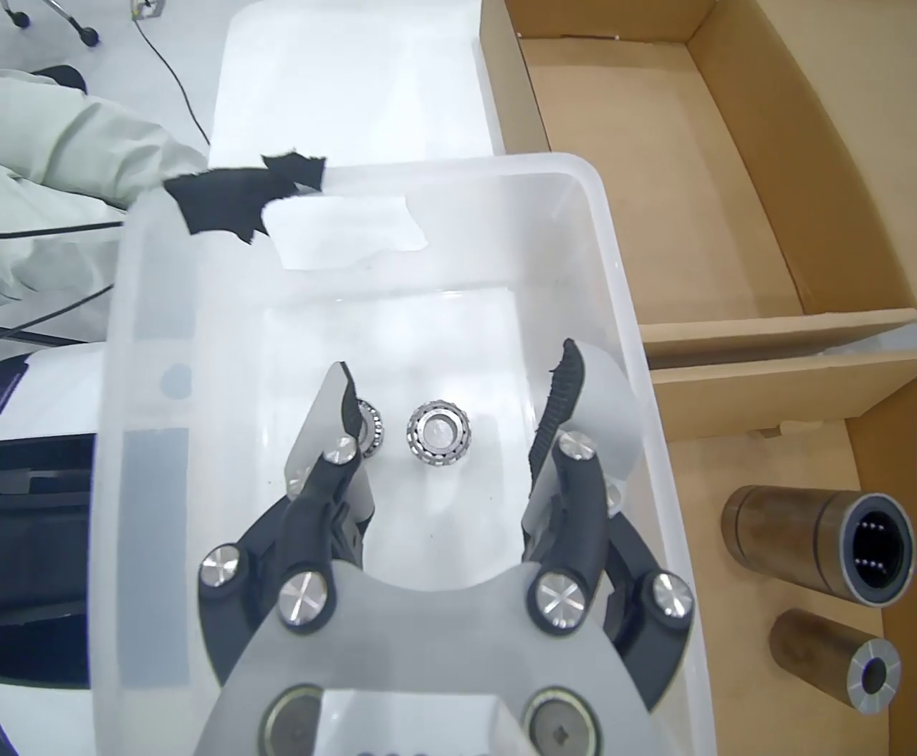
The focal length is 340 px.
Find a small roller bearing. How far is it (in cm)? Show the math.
Position in the image: (437, 432)
Edges: (432, 401), (445, 465)
Size in the image = sqrt((445 - 432)^2 + (465 - 401)^2) = 65 px
Physical size: about 3.7 cm
Depth = focal length * physical size / size in the image = 340 * 3.7 / 65 = 19.4 cm
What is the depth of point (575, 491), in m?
0.075
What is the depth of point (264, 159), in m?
0.130
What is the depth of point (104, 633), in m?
0.096
